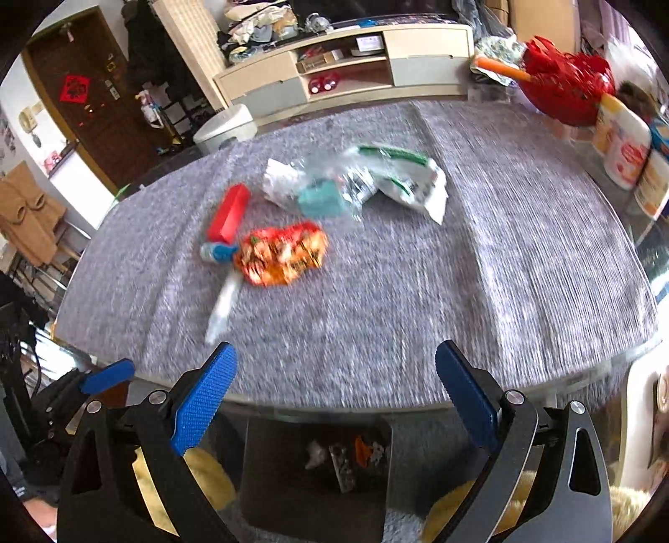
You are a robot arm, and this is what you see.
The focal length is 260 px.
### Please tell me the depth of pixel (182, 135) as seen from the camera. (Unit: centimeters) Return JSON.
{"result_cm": 168.6}

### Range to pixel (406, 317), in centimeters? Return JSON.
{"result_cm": 16.3}

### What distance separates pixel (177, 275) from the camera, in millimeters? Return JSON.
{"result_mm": 246}

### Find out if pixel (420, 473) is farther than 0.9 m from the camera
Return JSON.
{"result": false}

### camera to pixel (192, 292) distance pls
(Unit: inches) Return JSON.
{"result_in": 9.0}

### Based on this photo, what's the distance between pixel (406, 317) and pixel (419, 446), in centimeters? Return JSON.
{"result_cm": 40.4}

